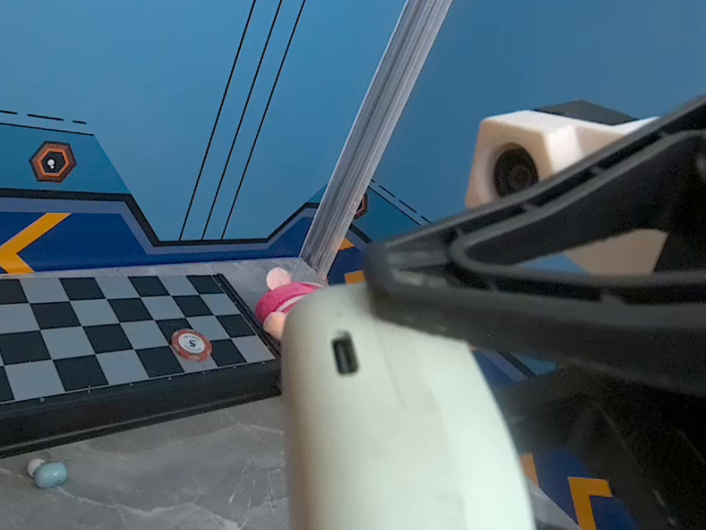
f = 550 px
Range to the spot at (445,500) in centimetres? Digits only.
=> 6.4
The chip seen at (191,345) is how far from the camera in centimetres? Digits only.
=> 51.8
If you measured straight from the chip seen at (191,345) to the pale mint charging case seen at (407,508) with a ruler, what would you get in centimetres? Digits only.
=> 48.6
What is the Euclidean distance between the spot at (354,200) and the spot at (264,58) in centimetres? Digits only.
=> 28.4
